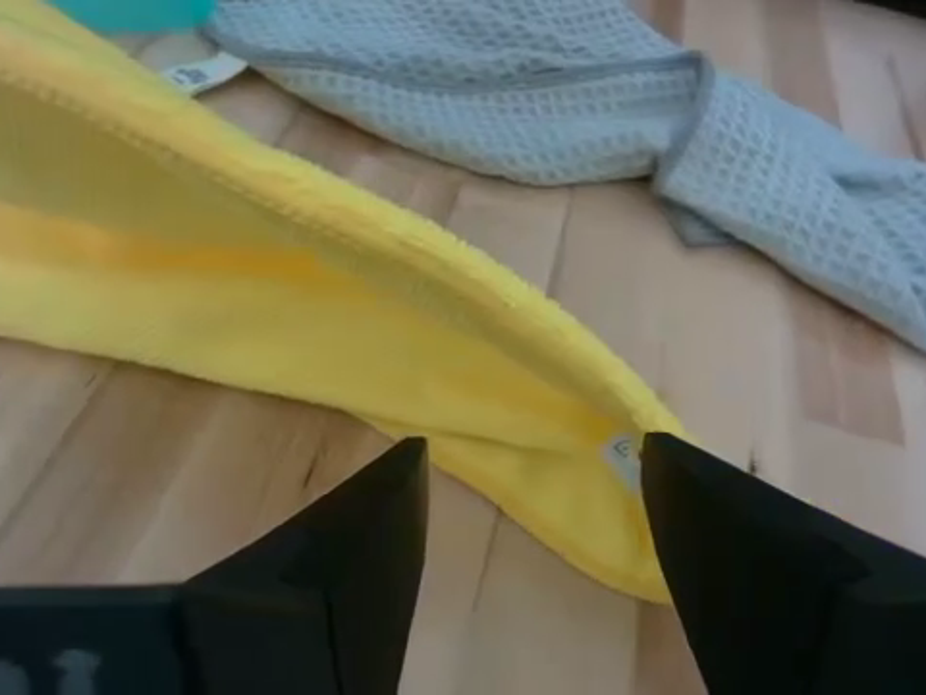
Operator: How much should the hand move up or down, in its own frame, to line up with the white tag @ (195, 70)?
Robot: The up/down move of the end effector in its own frame that lines it up with the white tag @ (195, 70) is 0.080 m up.
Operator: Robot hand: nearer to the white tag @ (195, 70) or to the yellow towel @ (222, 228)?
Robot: Comparing distances from the fingertips to the white tag @ (195, 70) and to the yellow towel, the shorter one belongs to the yellow towel.
